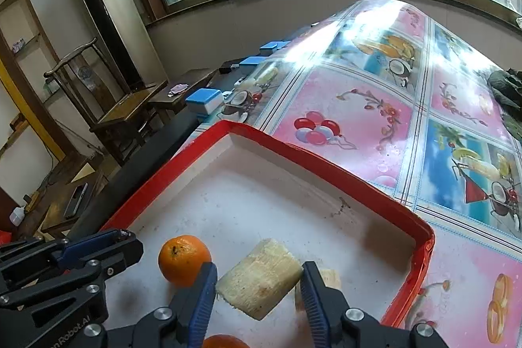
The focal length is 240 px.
The distance separating the tray located at (239,187) and the pale sugarcane chunk located at (254,286) is roughly 115 mm.
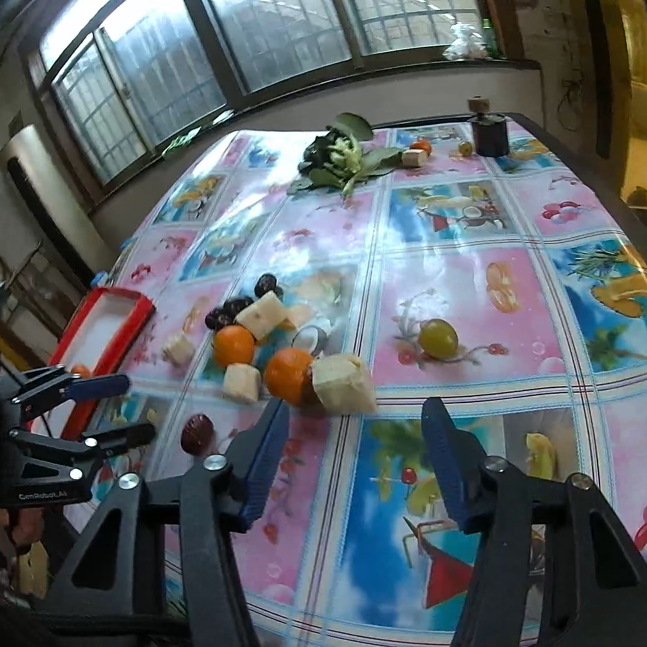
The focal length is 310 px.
The distance separating the green fruit located at (438,340) and the orange located at (234,342) is roughly 143 mm.
